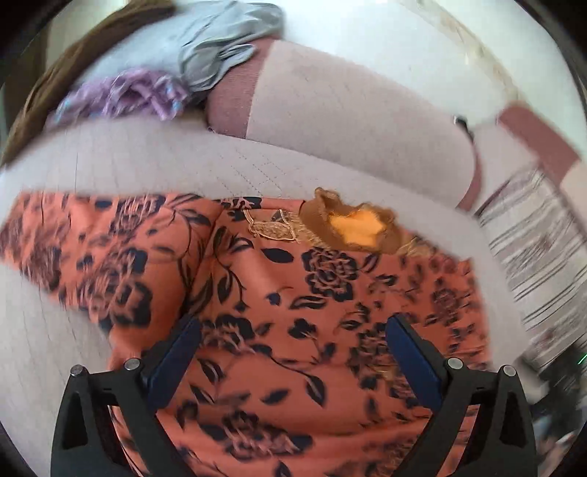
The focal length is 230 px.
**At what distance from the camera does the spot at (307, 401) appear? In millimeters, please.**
145 millimeters

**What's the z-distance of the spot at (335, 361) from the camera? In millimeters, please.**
172 millimeters

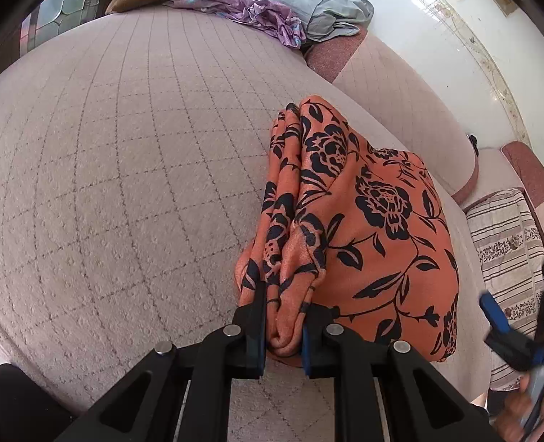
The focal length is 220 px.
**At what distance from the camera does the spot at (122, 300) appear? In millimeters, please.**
93 millimeters

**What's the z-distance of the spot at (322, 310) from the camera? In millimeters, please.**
91 millimeters

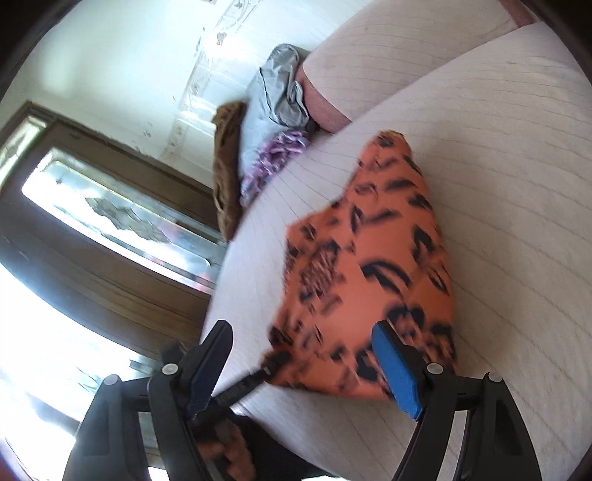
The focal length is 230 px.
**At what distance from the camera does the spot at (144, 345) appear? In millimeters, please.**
919 millimeters

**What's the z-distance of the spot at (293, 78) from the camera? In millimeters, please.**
562 millimeters

